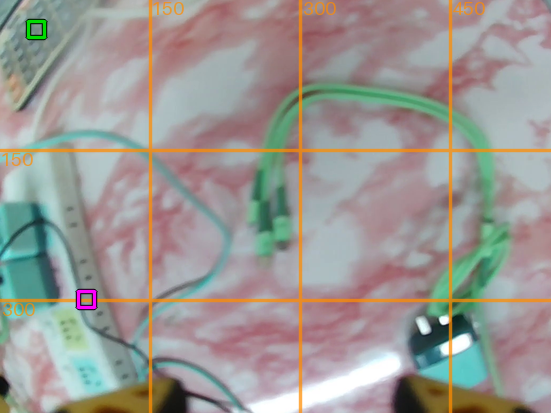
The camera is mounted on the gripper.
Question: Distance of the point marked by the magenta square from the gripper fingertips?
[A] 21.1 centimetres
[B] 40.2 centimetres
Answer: A

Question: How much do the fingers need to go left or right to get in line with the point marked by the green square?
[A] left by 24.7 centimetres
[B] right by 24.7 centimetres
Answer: A

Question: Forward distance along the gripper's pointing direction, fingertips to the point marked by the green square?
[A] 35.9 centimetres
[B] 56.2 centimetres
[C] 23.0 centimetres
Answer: C

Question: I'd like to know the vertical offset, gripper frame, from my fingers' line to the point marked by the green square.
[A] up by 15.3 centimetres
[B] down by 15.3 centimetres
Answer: A

